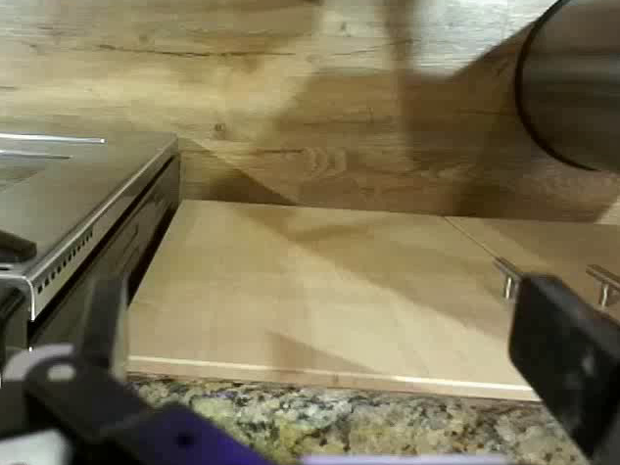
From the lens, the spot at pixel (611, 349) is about 137 mm away.
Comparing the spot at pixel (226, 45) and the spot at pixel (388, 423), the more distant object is the spot at pixel (226, 45).
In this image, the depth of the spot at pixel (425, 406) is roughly 406 mm.
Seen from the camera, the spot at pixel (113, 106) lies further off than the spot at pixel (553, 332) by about 945 mm.
